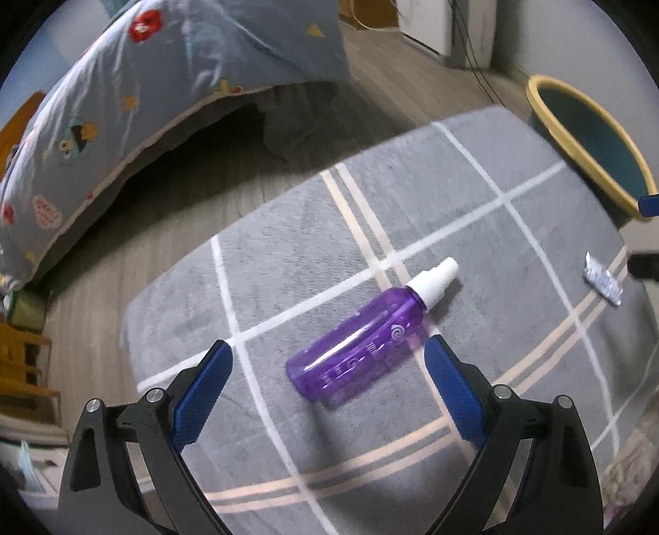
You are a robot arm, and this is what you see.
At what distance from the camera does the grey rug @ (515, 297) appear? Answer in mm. I'd estimate 149 millimeters.
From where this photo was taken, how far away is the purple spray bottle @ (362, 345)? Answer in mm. Around 136 millimeters.
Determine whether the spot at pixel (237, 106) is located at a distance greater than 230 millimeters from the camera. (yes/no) Yes
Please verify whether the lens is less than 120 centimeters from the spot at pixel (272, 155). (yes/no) Yes
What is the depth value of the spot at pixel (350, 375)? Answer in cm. Roughly 13.6 centimeters.
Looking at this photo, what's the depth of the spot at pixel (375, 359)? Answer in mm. It's 137 millimeters away.
